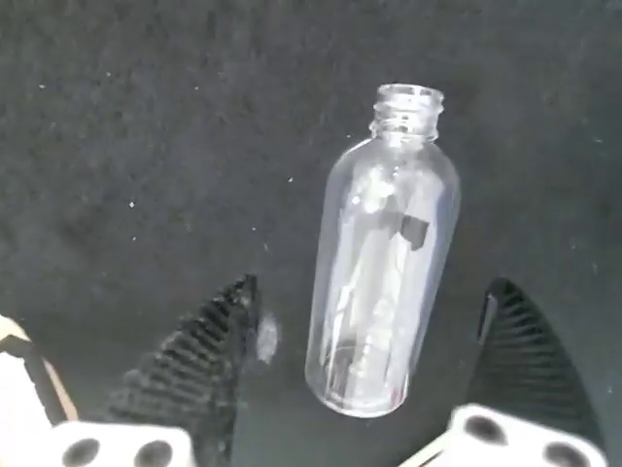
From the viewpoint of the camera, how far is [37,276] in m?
0.187

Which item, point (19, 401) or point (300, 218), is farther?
point (19, 401)

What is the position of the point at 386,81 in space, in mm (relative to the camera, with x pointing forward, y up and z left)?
(147, 49, -27)

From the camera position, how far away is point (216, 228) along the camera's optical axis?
17.4 cm

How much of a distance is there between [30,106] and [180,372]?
11.8 centimetres

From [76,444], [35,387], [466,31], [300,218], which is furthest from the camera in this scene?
[35,387]

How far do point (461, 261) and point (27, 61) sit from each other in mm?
172

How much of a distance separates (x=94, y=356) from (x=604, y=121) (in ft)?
0.747

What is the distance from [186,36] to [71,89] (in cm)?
4.5

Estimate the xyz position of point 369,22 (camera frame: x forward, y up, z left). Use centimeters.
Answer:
(13.9, 6.5, -2.0)

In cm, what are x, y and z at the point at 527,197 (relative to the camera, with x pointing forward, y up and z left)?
(16.3, 1.1, -8.1)

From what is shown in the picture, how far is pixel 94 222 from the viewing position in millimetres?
174

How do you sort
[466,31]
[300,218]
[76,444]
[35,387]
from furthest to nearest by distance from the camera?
1. [35,387]
2. [300,218]
3. [466,31]
4. [76,444]

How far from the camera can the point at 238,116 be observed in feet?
0.505

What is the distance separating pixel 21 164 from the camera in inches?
6.48

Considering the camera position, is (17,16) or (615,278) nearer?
(17,16)

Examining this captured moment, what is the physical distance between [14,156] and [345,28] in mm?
128

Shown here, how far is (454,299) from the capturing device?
0.603ft

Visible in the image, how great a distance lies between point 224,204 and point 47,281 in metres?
0.086

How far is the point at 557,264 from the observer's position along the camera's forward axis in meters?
0.174

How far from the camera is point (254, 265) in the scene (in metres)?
0.181

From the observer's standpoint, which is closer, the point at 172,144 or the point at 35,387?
the point at 172,144

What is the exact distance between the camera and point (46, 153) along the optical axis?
0.532 feet
